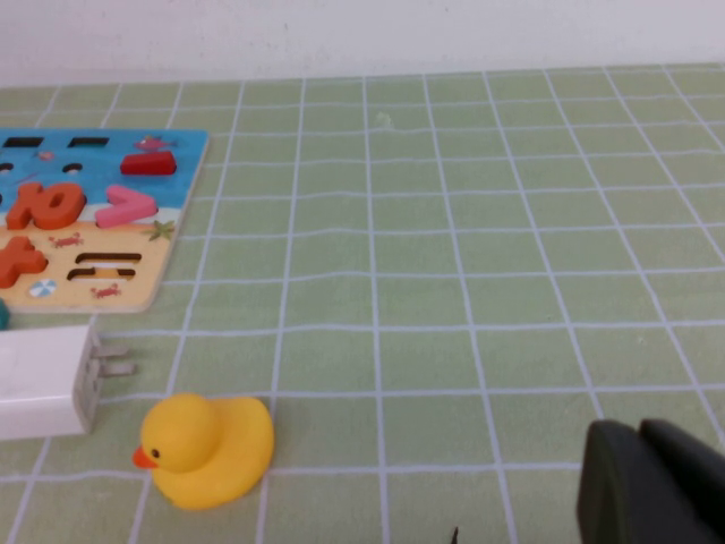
### Depth estimate for the green grid table at column 453, row 282, please. In metres, please. Format: JSON
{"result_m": 0.402}

### Not the pixel distance, the real one: how far is the spot at column 95, row 298 from the green grid table at column 453, row 282 (metres)? Format: JSON
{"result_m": 0.205}

### Camera distance of the spot at column 262, row 410 (metres)? Format: JSON
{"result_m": 0.310}

### At what distance from the camera does the spot at column 680, row 210 appear (metres)? Format: JSON
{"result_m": 0.453}

### Find which of the spot at column 95, row 298 and the spot at column 141, row 457 lies farther from the camera. Format: JSON
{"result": "spot at column 95, row 298"}

### Where along the depth axis is the spot at column 711, row 211, counting from the camera (metres)? Format: JSON
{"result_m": 0.452}

